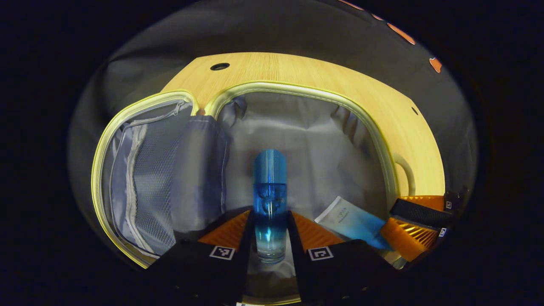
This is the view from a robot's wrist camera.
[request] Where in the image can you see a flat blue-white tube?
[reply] (350, 221)
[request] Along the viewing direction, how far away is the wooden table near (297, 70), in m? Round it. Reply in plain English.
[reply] Estimated at 0.31 m.
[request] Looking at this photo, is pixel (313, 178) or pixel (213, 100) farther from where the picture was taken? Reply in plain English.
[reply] That would be pixel (313, 178).
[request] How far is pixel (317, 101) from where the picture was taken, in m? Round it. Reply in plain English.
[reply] Looks like 0.17 m.
